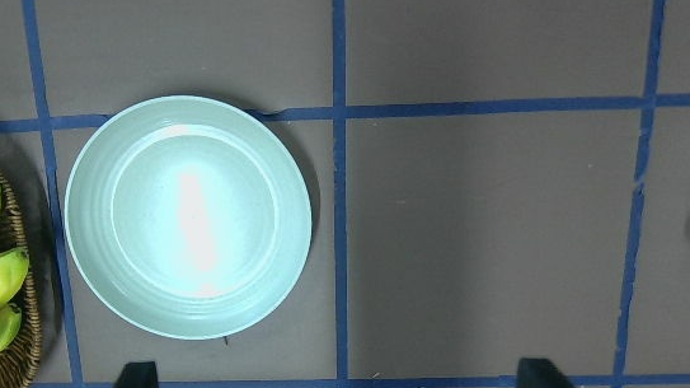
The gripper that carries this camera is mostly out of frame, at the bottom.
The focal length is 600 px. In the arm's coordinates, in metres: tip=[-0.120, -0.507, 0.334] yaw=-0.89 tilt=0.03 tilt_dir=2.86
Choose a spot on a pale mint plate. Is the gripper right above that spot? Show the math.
Pale mint plate: at (188, 213)
Spot straight below the gripper: (326, 184)
Error right in the image ≈ -0.113 m
Error up in the image ≈ -0.022 m
Image right, in the arm's axes = (cos(yaw), sin(yaw)) = (cos(-0.89), sin(-0.89)) = (0.629, -0.777)
Image up, in the arm's axes = (-sin(yaw), cos(yaw)) = (0.777, 0.629)
Move = error right · image right + error up · image up = -0.113 · (0.629, -0.777) + (-0.022) · (0.777, 0.629) = (-0.088, 0.074) m
New position = tip + move = (-0.120, -0.507) + (-0.088, 0.074) = (-0.208, -0.433) m
Distance to move = √((-0.088)² + 0.074²) = 0.115 m
Lined up (within 0.02 m)? 0.115 ≥ 0.02, so no
